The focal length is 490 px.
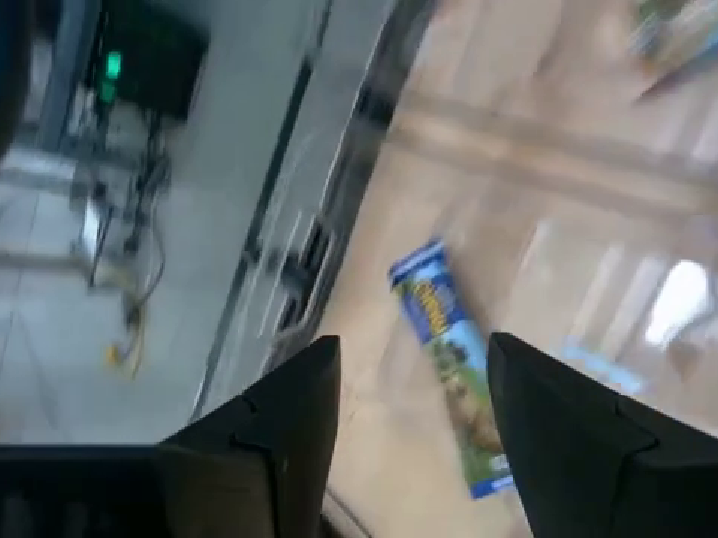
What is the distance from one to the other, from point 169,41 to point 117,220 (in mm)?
1133

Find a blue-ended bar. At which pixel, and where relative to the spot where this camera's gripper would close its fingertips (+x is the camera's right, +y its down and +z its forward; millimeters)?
(452, 363), offset (37, 31, 149)

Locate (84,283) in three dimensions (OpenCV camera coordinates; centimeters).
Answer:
(-188.6, 9.9, 336.8)

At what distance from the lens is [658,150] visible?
0.215 meters

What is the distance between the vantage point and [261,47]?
2349 millimetres

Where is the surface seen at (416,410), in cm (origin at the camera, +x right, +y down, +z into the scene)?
(3.5, 8.6, 29.4)

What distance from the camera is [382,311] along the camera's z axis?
32.2 cm

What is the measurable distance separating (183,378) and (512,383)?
2.680 metres

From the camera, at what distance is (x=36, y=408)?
3.925 metres

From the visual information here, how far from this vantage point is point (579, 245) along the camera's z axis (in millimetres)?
235

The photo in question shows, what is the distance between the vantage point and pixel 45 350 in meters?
3.881

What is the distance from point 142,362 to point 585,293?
3016 mm

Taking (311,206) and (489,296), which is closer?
(489,296)

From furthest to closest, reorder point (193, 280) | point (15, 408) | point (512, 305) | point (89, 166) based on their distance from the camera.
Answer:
point (15, 408) > point (89, 166) > point (193, 280) > point (512, 305)

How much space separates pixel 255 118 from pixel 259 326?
7.156 ft

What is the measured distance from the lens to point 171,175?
9.325ft

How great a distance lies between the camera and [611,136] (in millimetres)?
230
